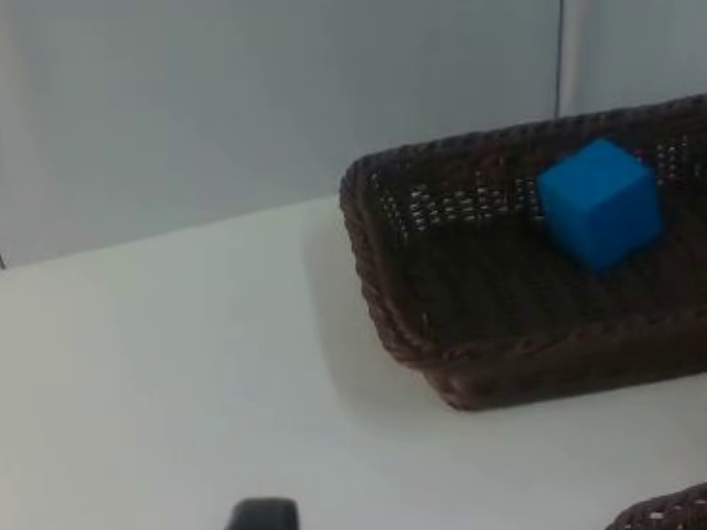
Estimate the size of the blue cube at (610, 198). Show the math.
Actual size ~ 6.8 cm
Edges: (553, 233), (652, 174)
Size in the image = sqrt((652 - 553)**2 + (233 - 174)**2) = 115 px
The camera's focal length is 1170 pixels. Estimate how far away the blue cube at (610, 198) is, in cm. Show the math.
Depth = focal length * actual size / size in the image = 1170 * 6.8 / 115 = 69.2 cm
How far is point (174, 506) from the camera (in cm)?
63.0
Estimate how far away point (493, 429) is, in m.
0.649
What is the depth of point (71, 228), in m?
0.783
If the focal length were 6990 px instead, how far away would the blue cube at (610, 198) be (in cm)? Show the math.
Depth = focal length * actual size / size in the image = 6990 * 6.8 / 115 = 413.3 cm
